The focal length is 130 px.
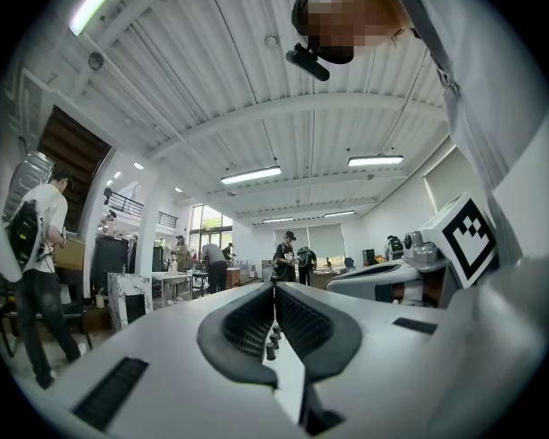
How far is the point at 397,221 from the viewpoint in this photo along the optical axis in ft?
11.271

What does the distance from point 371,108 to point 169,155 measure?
11.338 feet

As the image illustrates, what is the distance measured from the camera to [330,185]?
3.490 metres

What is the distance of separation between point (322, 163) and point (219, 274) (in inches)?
130.57

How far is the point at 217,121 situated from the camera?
1.463m

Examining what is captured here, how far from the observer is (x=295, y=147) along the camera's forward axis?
219.8cm

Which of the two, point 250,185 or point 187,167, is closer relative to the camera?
point 187,167

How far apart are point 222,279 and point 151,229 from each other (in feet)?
6.061

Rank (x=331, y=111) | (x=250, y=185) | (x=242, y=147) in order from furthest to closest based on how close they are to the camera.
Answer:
(x=250, y=185) > (x=242, y=147) > (x=331, y=111)

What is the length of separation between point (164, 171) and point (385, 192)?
6.062 m

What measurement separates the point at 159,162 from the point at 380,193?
6.261 metres

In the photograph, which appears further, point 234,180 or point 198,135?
point 234,180

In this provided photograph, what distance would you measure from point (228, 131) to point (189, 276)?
8.831ft

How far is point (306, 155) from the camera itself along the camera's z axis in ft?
7.794

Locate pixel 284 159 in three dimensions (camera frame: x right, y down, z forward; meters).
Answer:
(0.200, -1.170, 2.476)

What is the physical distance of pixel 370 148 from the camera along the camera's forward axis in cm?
211.1

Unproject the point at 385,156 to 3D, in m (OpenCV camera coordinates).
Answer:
(1.994, -1.123, 1.884)

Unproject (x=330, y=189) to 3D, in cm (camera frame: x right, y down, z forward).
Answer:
(163.8, -87.7, 374.6)

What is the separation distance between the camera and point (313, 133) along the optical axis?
74.17 inches

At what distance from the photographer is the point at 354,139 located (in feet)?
6.344

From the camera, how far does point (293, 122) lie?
5.532ft

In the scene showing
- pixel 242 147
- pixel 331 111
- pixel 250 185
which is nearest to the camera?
pixel 331 111

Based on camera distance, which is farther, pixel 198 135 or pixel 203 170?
pixel 203 170
